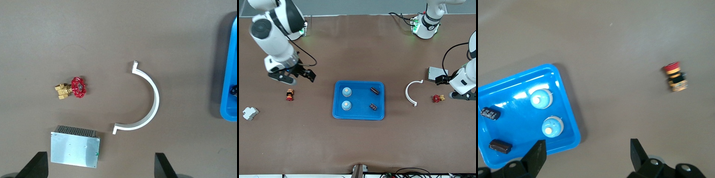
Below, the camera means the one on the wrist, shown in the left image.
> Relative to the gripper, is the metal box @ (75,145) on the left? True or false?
true
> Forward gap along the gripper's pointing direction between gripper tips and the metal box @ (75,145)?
roughly 31.3 centimetres
